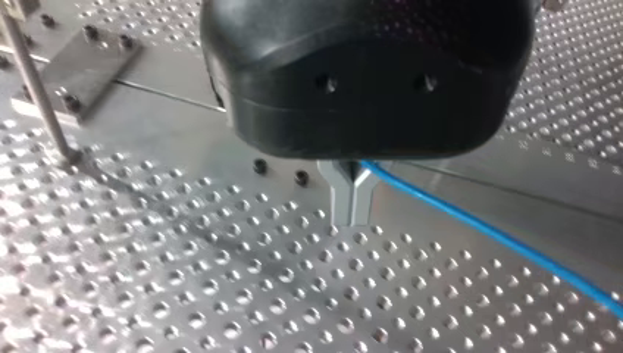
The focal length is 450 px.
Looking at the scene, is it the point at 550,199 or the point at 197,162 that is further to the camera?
the point at 550,199

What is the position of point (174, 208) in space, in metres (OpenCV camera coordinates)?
(-0.090, 0.014, 0.285)

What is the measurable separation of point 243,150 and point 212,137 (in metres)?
0.03

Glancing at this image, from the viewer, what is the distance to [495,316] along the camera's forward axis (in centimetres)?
27.3

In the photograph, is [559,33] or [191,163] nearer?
[191,163]

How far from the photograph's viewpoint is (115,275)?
9.91 inches

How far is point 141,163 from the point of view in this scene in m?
0.30

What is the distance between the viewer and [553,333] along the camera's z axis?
0.888ft

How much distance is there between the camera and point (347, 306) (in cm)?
26.1

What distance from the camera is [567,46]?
0.49 m

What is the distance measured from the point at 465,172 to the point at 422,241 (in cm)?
8.0

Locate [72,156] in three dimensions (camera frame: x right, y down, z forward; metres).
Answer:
(-0.160, -0.020, 0.297)

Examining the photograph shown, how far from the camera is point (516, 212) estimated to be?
1.072ft

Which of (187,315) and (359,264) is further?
(359,264)

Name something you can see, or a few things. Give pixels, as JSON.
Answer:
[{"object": "thin blue cable", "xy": [478, 227]}]

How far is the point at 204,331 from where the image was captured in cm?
24.0

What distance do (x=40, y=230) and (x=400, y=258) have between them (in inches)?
8.57

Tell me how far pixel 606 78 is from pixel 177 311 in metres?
0.47
